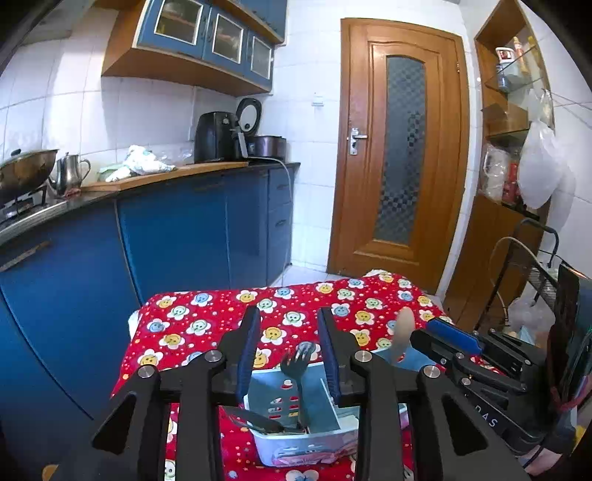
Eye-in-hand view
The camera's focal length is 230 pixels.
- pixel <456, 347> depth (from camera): 5 inches
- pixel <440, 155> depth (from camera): 44 inches
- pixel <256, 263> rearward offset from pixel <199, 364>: 47 inches
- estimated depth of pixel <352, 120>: 48 inches
